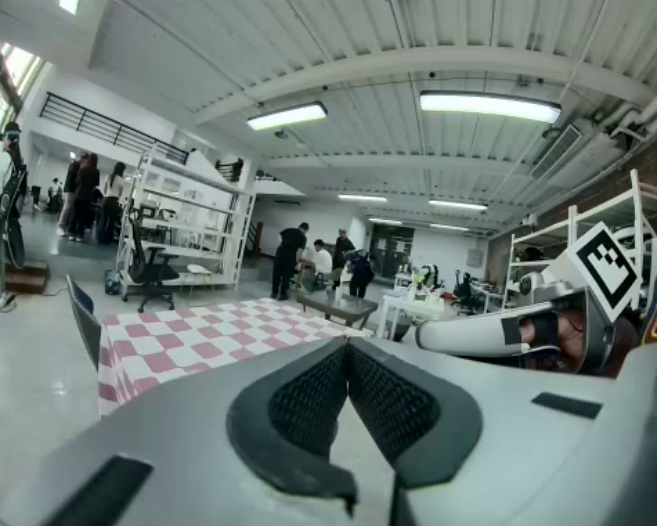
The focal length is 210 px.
When you look at this picture and think about how far things are from the camera, which would you say is nearer, pixel (x=400, y=68) or pixel (x=512, y=180)?
pixel (x=400, y=68)
Along the camera's optical axis, how much farther is pixel (x=509, y=222) than pixel (x=487, y=86)? Report lengths in metres. A rough figure will do.
3.6
depth check: pixel (x=295, y=175) vs pixel (x=328, y=121), which is farther
pixel (x=295, y=175)
How far apart, point to point, are pixel (x=244, y=177) and pixel (x=509, y=222)? Report lengths in metres. A rough figure will do.
7.2
Quick sanity check: pixel (x=244, y=177) more than 8 m out from the camera? (Y/N)
N
How far is pixel (x=487, y=86) away from pixel (x=328, y=121)? Report lengths in metres. A rough figure will do.
2.1
